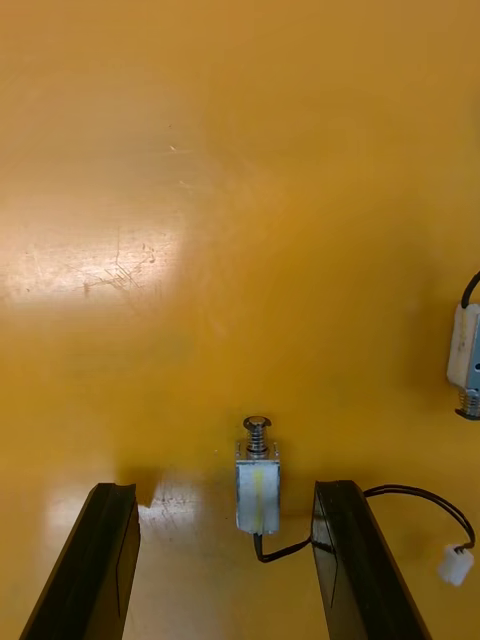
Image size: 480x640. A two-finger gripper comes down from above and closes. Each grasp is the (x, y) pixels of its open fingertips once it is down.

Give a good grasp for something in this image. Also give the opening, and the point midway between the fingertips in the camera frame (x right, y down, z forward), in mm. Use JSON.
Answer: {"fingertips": [[195, 464], [319, 469]], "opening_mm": 33, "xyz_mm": [7, 42, 104]}

